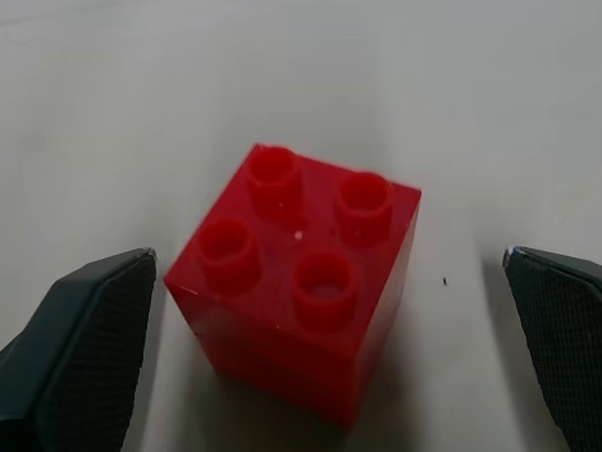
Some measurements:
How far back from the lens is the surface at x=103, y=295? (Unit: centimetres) Around 7.2 cm.
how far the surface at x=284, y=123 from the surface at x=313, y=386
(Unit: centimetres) Around 7.7 cm.
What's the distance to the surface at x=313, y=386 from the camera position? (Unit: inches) Around 3.3 in.
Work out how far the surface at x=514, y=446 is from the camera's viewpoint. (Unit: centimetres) Around 9.0 cm.
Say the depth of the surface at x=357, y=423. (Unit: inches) Around 3.6 in.
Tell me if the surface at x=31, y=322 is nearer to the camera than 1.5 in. No.
